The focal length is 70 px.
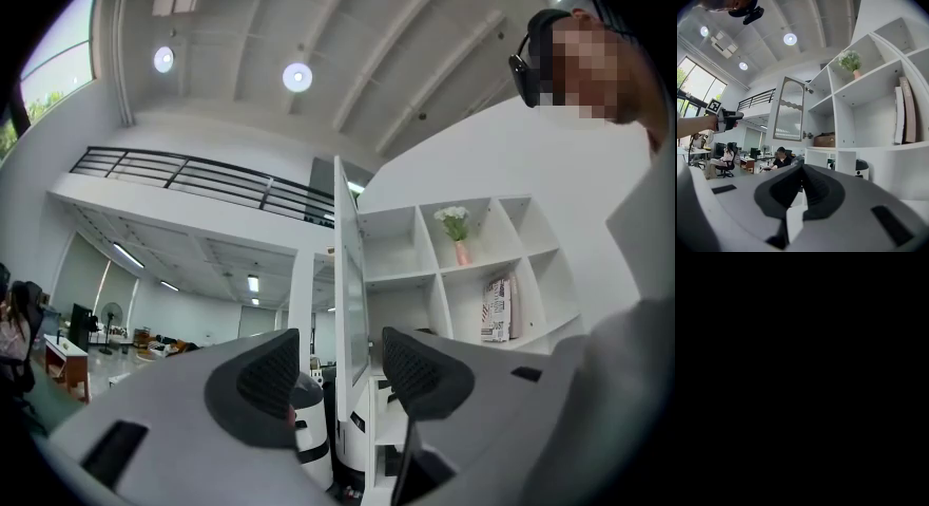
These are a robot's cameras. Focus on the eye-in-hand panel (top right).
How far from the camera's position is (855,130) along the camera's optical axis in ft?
1.518

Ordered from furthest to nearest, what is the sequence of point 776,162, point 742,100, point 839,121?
point 742,100
point 776,162
point 839,121

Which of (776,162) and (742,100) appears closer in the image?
(776,162)

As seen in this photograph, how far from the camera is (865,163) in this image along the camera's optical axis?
33.74 inches

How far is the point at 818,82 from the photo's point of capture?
68.1 centimetres

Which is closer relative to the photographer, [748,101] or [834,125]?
[834,125]

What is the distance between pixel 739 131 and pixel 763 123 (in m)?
1.758

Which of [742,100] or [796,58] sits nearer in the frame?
[796,58]

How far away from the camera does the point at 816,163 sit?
557 millimetres

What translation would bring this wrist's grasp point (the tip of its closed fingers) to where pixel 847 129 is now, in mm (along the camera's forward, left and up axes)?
(296, -271, 37)

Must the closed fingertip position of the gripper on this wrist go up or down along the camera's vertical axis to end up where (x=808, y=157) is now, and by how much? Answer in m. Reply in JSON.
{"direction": "down", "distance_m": 0.184}

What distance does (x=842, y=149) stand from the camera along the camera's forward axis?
30.7 cm

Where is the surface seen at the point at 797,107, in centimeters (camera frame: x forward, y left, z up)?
(59.1, 4.2, 14.6)

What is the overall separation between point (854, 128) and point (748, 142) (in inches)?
239.28

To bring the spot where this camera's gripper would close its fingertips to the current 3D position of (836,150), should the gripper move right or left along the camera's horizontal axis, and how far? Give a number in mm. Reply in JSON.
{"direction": "right", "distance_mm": 167}

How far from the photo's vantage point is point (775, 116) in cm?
49.0

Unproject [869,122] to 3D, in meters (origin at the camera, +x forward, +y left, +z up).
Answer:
(0.386, -0.433, 0.026)

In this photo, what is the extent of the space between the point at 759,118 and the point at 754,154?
9.640 ft

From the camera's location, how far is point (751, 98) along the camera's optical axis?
3.592 meters

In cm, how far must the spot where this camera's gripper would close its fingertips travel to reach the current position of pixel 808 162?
47.3

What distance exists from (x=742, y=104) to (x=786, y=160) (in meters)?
4.568

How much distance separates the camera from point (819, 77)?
610 mm

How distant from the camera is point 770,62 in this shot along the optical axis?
347.7 centimetres

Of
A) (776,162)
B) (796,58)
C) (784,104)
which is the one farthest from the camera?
(796,58)

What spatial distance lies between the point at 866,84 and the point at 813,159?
59.4 centimetres

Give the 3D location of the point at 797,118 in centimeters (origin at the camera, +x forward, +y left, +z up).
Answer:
(57.1, 4.0, 5.9)

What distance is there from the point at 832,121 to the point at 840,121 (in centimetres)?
28.2
